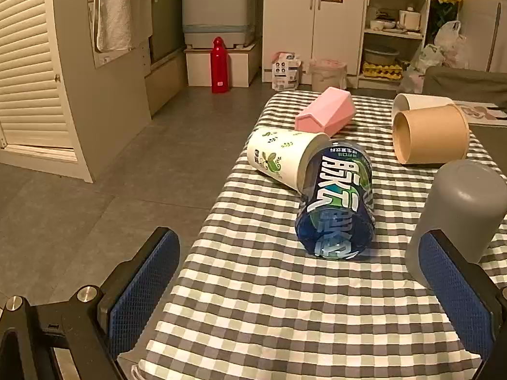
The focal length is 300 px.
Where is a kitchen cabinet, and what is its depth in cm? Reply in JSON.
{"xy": [314, 29], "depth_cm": 196.9}
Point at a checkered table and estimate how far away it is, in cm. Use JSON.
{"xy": [309, 324], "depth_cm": 19.7}
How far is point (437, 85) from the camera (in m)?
1.180
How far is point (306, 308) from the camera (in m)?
0.210
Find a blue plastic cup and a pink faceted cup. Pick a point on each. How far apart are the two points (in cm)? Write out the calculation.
Blue plastic cup: pixel (336, 203), depth ≈ 22.7 cm
Pink faceted cup: pixel (326, 111), depth ≈ 42.2 cm
Gap in the image plane ≈ 9.5 cm
Depth gap = 42.2 − 22.7 = 19.5 cm
Total distance = √(gap in the image plane² + depth gap²) = √(9.5² + 19.5²) = 21.7 cm
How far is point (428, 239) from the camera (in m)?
0.102
